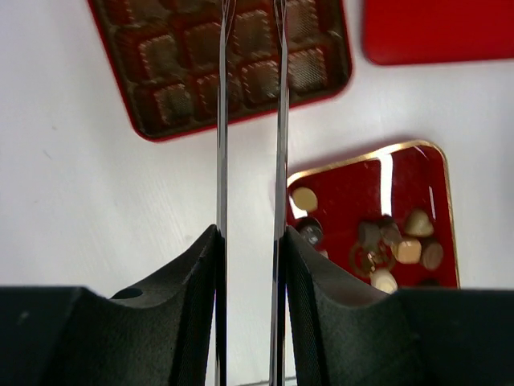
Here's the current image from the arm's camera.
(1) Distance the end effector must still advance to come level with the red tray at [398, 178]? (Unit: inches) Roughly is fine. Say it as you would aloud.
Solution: Five inches.
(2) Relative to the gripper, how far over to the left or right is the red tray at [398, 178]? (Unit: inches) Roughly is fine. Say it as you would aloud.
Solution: Six inches to the right.
